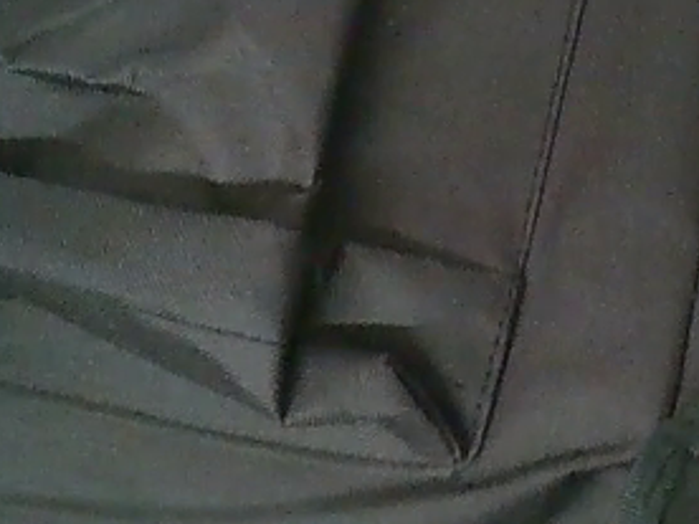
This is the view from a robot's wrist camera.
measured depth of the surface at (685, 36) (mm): 208
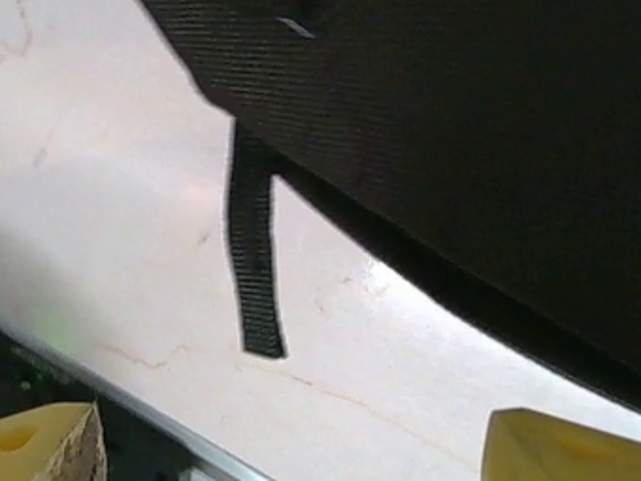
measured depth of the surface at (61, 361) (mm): 391
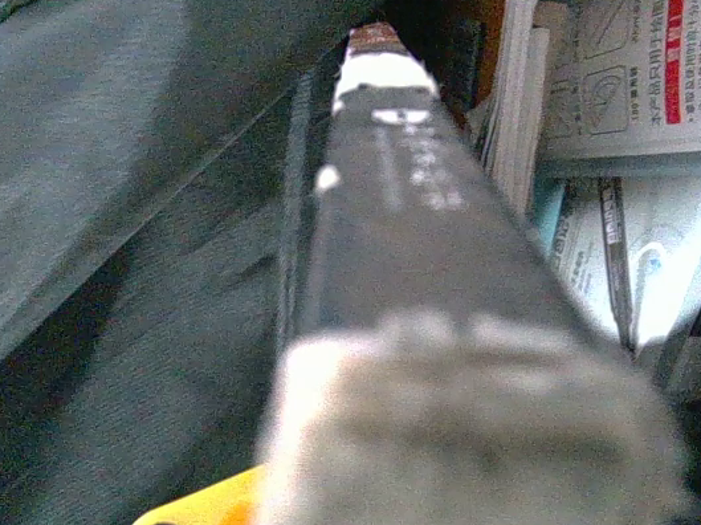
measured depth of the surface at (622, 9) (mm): 193
